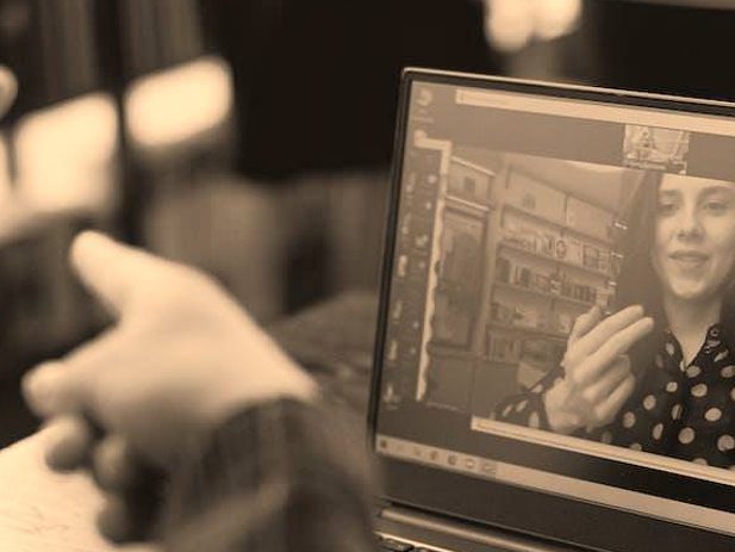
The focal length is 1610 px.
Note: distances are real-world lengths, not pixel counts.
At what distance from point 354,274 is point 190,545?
10.8 feet

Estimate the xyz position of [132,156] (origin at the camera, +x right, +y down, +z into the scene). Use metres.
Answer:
(-0.50, -0.25, 3.41)

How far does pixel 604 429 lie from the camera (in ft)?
3.55

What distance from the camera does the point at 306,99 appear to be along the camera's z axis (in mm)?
2974

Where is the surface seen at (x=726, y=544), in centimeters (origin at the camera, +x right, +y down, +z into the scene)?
(23, 17, 104)

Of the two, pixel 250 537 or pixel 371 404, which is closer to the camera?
pixel 250 537

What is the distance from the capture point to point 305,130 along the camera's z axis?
9.77ft

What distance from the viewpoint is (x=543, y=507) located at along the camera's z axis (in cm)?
111

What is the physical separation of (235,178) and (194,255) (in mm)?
197

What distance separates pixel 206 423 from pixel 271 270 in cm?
326

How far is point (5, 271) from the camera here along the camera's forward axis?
127 inches

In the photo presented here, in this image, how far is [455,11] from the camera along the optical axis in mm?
2926

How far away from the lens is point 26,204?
10.7ft

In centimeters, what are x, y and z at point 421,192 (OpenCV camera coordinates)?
(4, -6, 117)

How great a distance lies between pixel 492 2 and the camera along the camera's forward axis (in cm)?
480

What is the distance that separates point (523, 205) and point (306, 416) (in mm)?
558

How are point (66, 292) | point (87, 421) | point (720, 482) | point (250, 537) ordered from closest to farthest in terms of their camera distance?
point (87, 421)
point (250, 537)
point (720, 482)
point (66, 292)

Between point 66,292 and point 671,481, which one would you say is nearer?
point 671,481

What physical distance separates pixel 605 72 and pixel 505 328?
3.47 feet

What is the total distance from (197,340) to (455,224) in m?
0.62

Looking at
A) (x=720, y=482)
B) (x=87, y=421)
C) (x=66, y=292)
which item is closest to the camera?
(x=87, y=421)

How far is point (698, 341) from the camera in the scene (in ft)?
3.38

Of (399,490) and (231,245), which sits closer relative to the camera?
(399,490)
